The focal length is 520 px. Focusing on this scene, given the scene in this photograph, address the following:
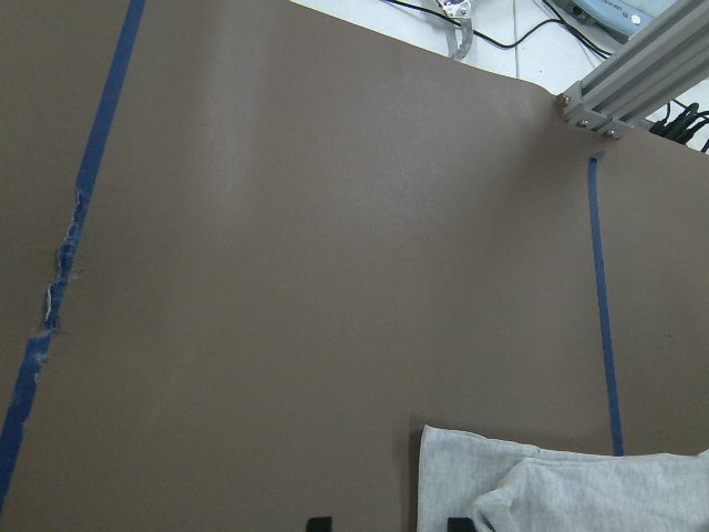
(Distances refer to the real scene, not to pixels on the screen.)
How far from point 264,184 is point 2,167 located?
0.498 ft

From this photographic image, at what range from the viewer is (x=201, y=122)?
1.144 ft

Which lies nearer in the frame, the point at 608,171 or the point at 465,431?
the point at 465,431

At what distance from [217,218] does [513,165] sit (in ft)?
0.84

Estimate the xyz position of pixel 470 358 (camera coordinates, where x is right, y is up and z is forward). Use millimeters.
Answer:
(82, -64, 368)

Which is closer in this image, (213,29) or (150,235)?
(150,235)

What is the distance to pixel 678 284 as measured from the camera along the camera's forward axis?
47.2 centimetres

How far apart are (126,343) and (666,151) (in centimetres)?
53.0

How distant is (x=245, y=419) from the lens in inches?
11.88

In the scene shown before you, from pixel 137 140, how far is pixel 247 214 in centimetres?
8.3

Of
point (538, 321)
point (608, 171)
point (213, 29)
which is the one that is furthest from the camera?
point (608, 171)

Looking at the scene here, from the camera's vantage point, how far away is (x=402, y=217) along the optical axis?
1.263ft

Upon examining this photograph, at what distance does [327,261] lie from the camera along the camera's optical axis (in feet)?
1.16

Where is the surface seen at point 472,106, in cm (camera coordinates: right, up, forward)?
(10.1, 14.0, 44.5)

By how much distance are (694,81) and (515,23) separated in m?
0.31

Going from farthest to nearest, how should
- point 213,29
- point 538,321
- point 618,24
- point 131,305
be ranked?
1. point 618,24
2. point 538,321
3. point 213,29
4. point 131,305

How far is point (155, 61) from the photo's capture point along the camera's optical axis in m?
0.35

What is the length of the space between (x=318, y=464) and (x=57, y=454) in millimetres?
140

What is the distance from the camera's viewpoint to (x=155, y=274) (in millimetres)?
309

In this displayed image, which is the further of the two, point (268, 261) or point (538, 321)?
point (538, 321)

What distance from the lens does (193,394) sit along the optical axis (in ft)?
0.97

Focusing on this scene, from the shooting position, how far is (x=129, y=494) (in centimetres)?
26.9

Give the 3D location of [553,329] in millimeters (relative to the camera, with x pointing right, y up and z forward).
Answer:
(155, -47, 403)
